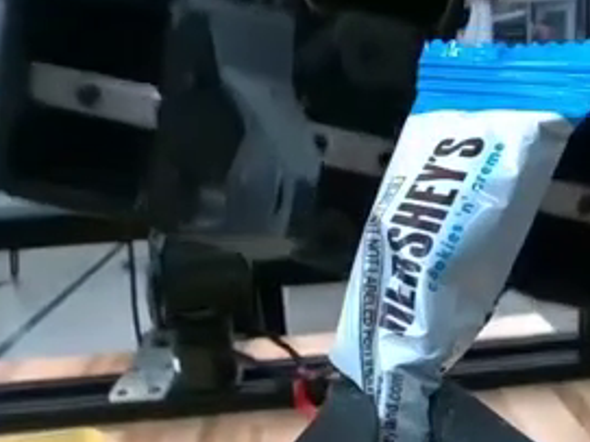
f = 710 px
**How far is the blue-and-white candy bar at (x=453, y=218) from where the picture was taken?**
10.7 cm.

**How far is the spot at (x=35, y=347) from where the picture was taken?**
315.2 cm.

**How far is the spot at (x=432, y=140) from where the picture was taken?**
11.5 cm.

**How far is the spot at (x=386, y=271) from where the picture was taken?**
11.1 cm.

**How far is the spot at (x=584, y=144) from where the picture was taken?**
20.2 cm.

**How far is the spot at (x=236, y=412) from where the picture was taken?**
61.3 cm.

